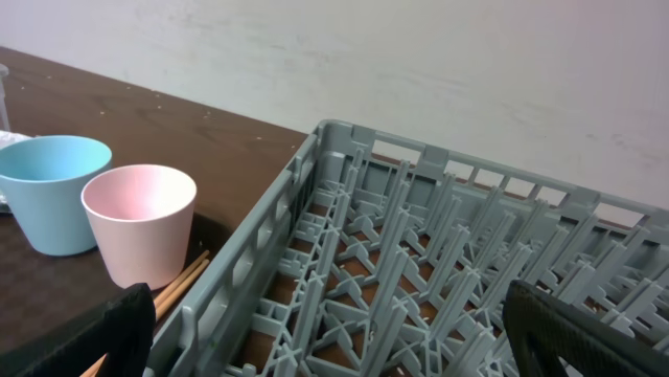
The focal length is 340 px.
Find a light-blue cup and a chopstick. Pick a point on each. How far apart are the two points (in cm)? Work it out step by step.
Light-blue cup: pixel (49, 163), depth ≈ 28.8 cm
Chopstick: pixel (163, 302), depth ≈ 26.9 cm
Gap across the image ≈ 15.5 cm
Depth gap = 28.8 − 26.9 = 1.9 cm
Distance = √(gap across the image² + depth gap²) = √(15.5² + 1.9²) = 15.6 cm
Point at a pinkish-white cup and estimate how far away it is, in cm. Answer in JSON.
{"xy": [138, 198], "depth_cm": 28.5}
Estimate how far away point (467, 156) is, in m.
0.423
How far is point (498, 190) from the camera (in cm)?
42.3
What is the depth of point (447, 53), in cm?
52.3
